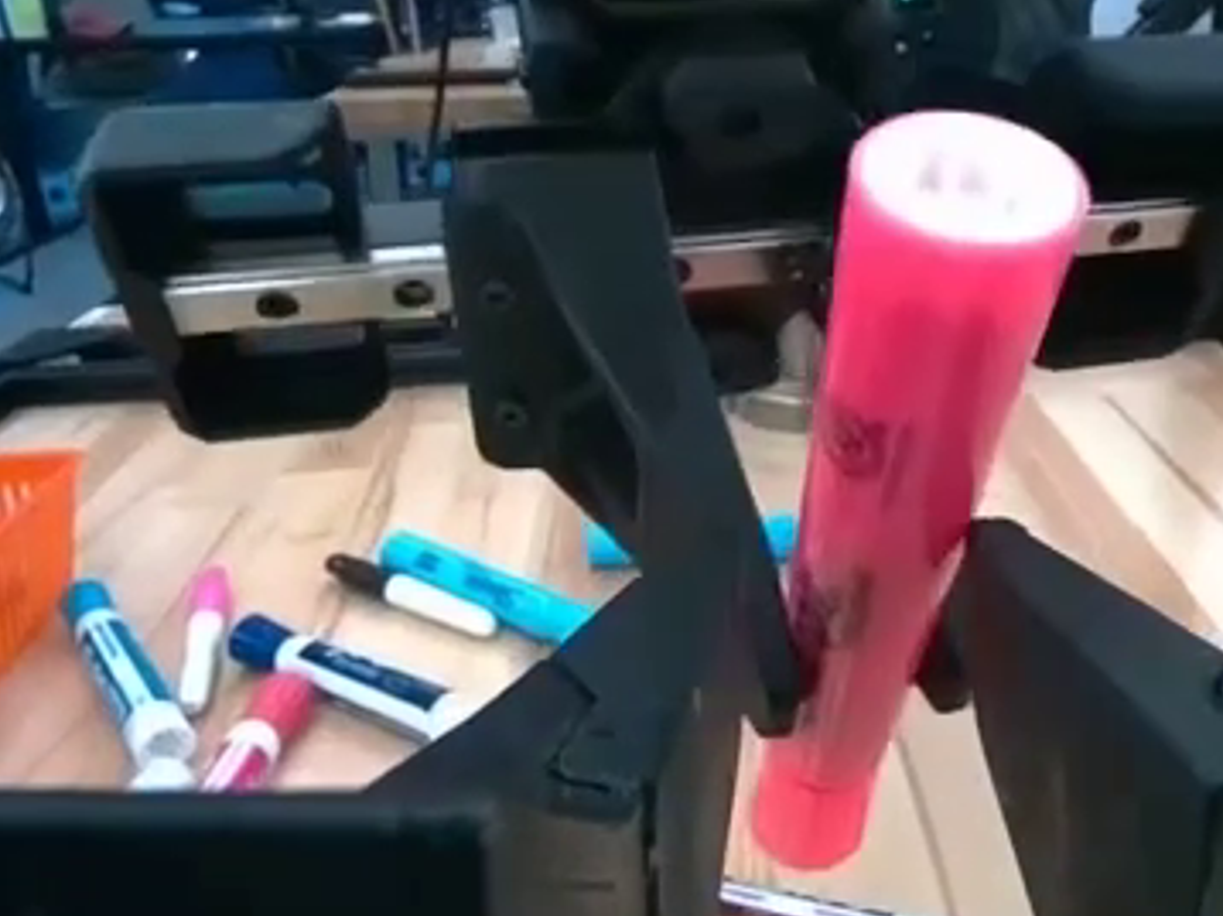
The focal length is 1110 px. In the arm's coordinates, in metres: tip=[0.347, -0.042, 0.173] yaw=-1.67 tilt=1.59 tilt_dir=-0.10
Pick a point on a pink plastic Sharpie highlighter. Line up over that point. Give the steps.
Pink plastic Sharpie highlighter: at (968, 189)
Spot straight below the gripper: (861, 575)
Error right in the image ≈ 0.008 m
Error up in the image ≈ -0.014 m, after correcting for the viewing angle (in raw pixels, the point is above the landing spot)
Image right, in the arm's axes = (cos(yaw), sin(yaw)) = (cos(-1.67), sin(-1.67)) = (-0.099, -0.995)
Image up, in the arm's axes = (-sin(yaw), cos(yaw)) = (0.995, -0.099)
Move = error right * image right + error up * image up = 0.008 * (-0.099, -0.995) + (-0.014) * (0.995, -0.099) = (-0.015, -0.007) m
Goal = tip + move = (0.347, -0.042) + (-0.015, -0.007) = (0.332, -0.049) m
Length of the move = sqrt((-0.015)^2 + (-0.007)^2) = 0.017 m
Already lined up (within 0.02 m)? 0.017 < 0.02, so yes
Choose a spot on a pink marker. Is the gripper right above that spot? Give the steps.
Pink marker: at (210, 589)
Spot straight below the gripper: (861, 575)
Error right in the image ≈ -0.241 m
Error up in the image ≈ 0.287 m
Image right, in the arm's axes = (cos(yaw), sin(yaw)) = (cos(-1.67), sin(-1.67)) = (-0.099, -0.995)
Image up, in the arm's axes = (-sin(yaw), cos(yaw)) = (0.995, -0.099)
Move = error right * image right + error up * image up = -0.241 * (-0.099, -0.995) + 0.287 * (0.995, -0.099) = (0.309, 0.211) m
Goal = tip + move = (0.347, -0.042) + (0.309, 0.211) = (0.656, 0.169) m
Length of the move = sqrt(0.309^2 + 0.211^2) = 0.374 m
Lined up (within 0.02 m)? 0.374 >= 0.02, so no
